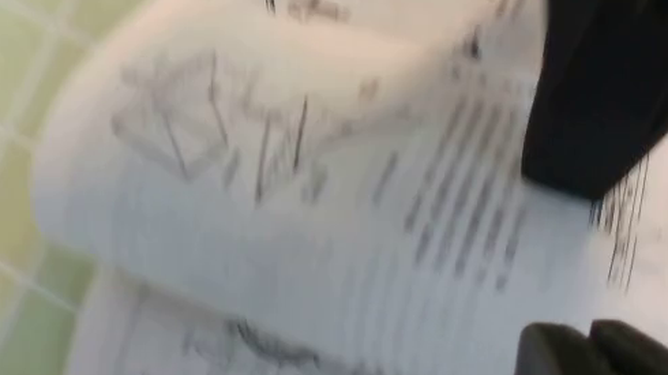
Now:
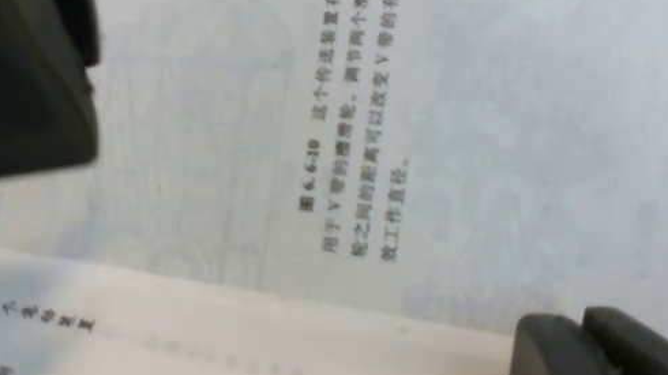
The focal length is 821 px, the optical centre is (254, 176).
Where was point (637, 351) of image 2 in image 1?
on the gripper
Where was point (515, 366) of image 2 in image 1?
on the gripper
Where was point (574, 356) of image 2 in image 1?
on the gripper
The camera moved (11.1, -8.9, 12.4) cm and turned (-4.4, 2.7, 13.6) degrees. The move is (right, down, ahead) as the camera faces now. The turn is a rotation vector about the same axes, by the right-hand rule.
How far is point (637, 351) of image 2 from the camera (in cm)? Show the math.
Same point in image 1: it moves with the camera, so can't triangulate
Depth: about 10.0 cm
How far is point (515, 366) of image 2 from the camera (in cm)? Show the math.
Same point in image 1: it moves with the camera, so can't triangulate
Depth: about 11.3 cm
